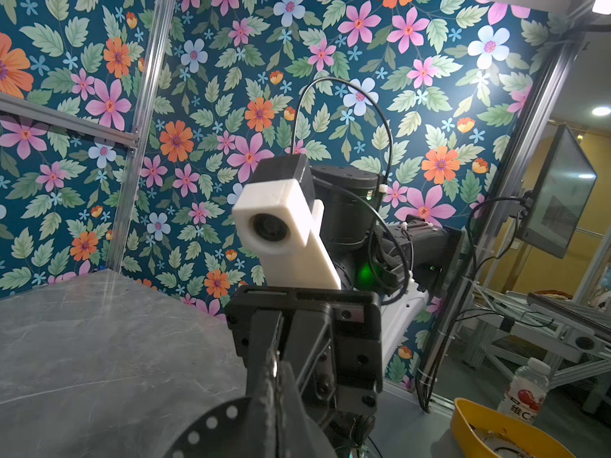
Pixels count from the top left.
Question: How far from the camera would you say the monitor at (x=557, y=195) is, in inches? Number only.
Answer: 23.1

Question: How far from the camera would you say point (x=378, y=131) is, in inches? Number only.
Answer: 27.5

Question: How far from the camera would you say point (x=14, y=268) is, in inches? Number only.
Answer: 20.7

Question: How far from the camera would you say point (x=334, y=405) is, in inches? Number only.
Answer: 6.3

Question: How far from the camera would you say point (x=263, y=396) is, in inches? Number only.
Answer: 2.9

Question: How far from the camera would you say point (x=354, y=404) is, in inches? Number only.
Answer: 6.4

